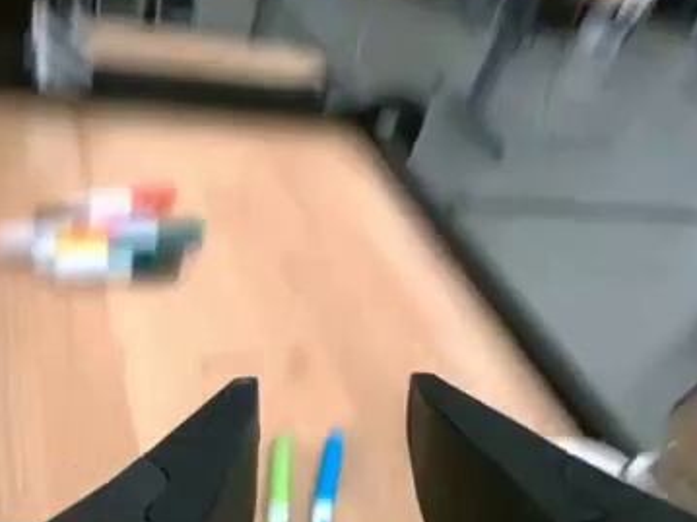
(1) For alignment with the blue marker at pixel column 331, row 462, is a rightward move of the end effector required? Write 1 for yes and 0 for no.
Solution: 1
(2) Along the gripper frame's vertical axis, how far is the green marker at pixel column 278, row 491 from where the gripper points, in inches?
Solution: Move the gripper 6 in down.
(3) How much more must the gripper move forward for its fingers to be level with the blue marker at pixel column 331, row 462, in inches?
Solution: Around 8 in to go.
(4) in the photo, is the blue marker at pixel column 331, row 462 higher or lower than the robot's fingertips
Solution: The blue marker at pixel column 331, row 462 is lower in the photo.
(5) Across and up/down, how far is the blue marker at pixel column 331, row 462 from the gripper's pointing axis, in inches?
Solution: It's 1 in right and 6 in down.
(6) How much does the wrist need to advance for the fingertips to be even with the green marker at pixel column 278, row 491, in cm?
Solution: Approx. 18 cm.
